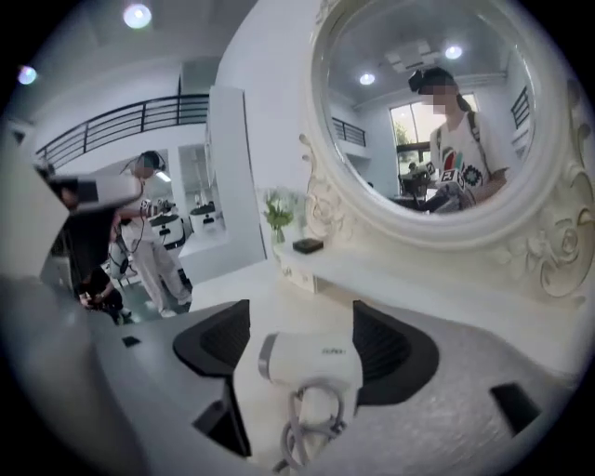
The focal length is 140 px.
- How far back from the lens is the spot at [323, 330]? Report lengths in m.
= 0.238
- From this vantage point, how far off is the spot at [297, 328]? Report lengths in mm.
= 251
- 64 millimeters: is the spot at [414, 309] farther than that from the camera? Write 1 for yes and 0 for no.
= 1
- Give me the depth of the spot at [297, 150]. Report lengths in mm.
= 420
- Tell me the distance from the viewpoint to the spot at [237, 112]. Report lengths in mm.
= 766
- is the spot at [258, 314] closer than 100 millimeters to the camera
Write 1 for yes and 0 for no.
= 0
